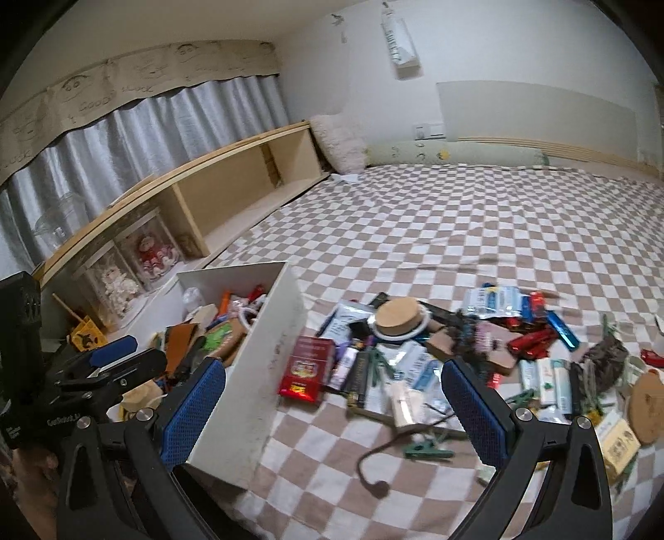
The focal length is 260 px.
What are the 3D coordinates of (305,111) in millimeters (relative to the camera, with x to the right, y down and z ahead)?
(-174, -1038, 1266)

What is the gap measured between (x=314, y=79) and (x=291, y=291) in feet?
4.505

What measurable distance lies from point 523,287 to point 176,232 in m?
0.894

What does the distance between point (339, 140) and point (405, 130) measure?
38.3 centimetres

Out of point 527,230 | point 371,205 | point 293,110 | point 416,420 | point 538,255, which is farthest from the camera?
point 293,110

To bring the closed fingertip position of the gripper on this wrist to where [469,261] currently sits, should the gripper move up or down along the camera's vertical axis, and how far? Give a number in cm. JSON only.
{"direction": "up", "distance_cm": 8.4}

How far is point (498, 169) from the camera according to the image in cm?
82.8

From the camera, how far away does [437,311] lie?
1.220 feet

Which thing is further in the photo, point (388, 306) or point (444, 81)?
point (444, 81)

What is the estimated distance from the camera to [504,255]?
1.416 ft

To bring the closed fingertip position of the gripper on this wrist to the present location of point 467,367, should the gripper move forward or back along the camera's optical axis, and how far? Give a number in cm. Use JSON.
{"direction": "back", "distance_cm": 3.7}

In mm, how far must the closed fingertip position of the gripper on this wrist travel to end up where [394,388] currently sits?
159

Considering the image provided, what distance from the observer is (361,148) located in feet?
3.646

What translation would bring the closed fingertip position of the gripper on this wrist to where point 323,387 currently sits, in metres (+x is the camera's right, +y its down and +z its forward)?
(-0.015, 0.090, 0.172)

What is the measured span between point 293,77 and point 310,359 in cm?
156.2

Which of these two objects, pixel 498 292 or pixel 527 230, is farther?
pixel 527 230

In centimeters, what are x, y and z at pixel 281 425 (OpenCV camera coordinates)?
(-6.7, 17.6, 28.5)

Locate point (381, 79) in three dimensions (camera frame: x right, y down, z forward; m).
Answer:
(0.238, -1.044, 0.971)

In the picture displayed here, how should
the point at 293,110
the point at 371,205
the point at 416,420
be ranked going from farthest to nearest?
the point at 293,110, the point at 371,205, the point at 416,420

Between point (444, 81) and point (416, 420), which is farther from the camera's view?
point (444, 81)

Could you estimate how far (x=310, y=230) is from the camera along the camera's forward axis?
74.3 cm

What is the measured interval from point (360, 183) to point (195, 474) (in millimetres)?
1058

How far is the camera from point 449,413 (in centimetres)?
22.9

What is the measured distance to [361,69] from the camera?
3.188ft

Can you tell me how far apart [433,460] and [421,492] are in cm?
3.8

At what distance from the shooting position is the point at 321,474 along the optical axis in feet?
0.723

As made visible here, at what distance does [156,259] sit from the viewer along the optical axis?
648mm
